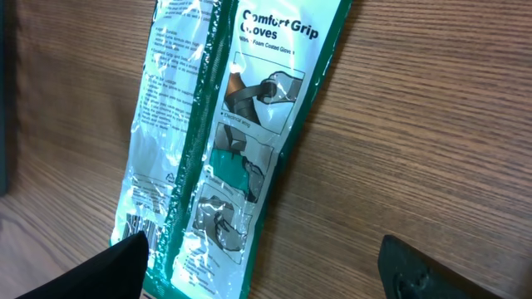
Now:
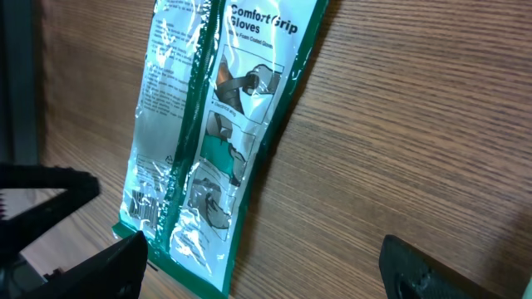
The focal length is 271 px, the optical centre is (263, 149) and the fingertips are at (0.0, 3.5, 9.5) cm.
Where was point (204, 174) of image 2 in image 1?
[212, 191]
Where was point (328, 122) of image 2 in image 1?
[352, 130]
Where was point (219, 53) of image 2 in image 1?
[229, 61]
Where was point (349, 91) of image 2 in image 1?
[373, 97]
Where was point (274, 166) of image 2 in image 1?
[292, 179]
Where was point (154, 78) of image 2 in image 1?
[153, 89]
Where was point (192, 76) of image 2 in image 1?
[198, 86]
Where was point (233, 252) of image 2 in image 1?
[248, 277]
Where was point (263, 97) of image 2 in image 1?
[282, 105]
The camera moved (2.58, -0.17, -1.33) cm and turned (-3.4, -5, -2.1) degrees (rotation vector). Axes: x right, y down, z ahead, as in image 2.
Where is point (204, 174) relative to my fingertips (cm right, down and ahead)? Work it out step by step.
In image 1: (212, 191)
Lens distortion: small
Corrected for the turn = (212, 191) rotated by (3.4, 5, 2.1) degrees = (235, 173)
Disparity in x = 235 − 204 = 31 px
Pixels from centre = 235 − 263 = -28 px
Depth = (focal length × move right − pixels from centre × move ahead) ÷ disparity = (271 × 2.58 − (-28) × (-1.33)) ÷ 31 = (699.18 − 37.24) ÷ 31 = 661.94 ÷ 31 = 21.4 cm
Right of the camera = (x − centre x) × depth ÷ focal length = (204 − 263) × 21.4 ÷ 271 = -4.7 cm
Down from the camera = (y − centre y) × depth ÷ focal length = (174 − 149) × 21.4 ÷ 271 = 2.0 cm
From the fingertips = (right, down, depth) − fingertips = (-4.7, 2.0, 21.4) − (0.0, 3.5, 9.5) = (-4.7, -1.5, 11.9) cm
Would the fingertips close on that exact spot? no
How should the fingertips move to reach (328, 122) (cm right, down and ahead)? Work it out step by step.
In image 1: (352, 130)
Lens distortion: small
Corrected for the turn = (352, 130) rotated by (3.4, 5, 2.1) degrees = (381, 117)
Disparity in x = 381 − 328 = 53 px
Pixels from centre = 381 − 263 = 118 px
Depth = (focal length × move right − pixels from centre × move ahead) ÷ disparity = (271 × 2.58 − 118 × (-1.33)) ÷ 53 = (699.18 − (-156.94)) ÷ 53 = 856.12 ÷ 53 = 16.2 cm
Right of the camera = (x − centre x) × depth ÷ focal length = (328 − 263) × 16.2 ÷ 271 = 3.9 cm
Down from the camera = (y − centre y) × depth ÷ focal length = (122 − 149) × 16.2 ÷ 271 = -1.6 cm
From the fingertips = (right, down, depth) − fingertips = (3.9, -1.6, 16.2) − (0.0, 3.5, 9.5) = (3.9, -5.1, 6.7) cm
Would the fingertips close on that exact spot? no
